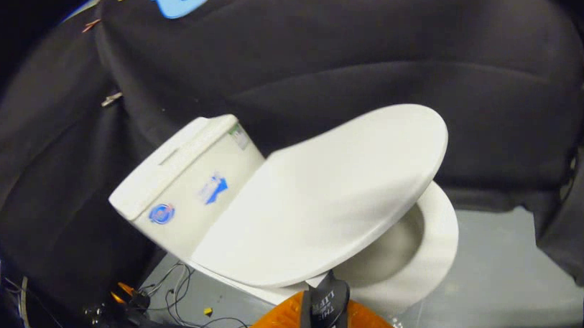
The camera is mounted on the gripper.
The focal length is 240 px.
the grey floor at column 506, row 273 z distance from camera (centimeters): 34.4
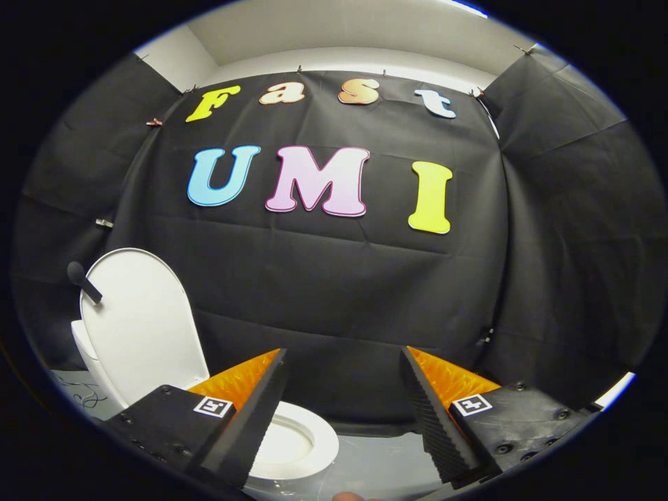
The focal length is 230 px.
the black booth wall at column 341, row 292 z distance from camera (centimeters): 71.3
